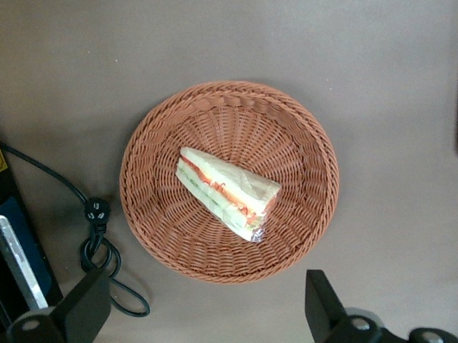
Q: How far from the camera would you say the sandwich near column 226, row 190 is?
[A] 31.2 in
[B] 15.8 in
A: B
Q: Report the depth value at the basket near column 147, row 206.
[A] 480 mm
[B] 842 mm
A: A
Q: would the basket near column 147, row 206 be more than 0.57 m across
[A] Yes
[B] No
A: B
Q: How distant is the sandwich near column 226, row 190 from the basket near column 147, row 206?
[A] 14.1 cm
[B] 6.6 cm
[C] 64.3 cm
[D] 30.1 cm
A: A
